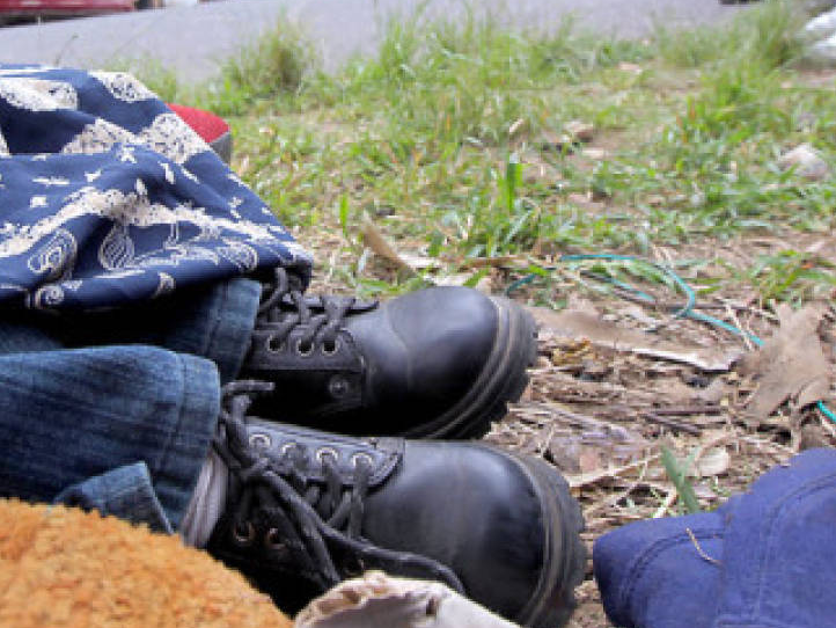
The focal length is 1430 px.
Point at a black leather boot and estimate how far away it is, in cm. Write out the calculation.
Location: (394, 516)
Edges: (227, 486), (585, 552)
Span in pixels = √((585 - 227)² + (552 - 486)²) = 364 px
True span ≈ 24.9 cm
Distance from the camera = focal length · true span / span in pixels = 1430 · 24.9 / 364 = 97.8 cm
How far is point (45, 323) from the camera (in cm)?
99.1
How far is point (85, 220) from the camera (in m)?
1.022
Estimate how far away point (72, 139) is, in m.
1.146
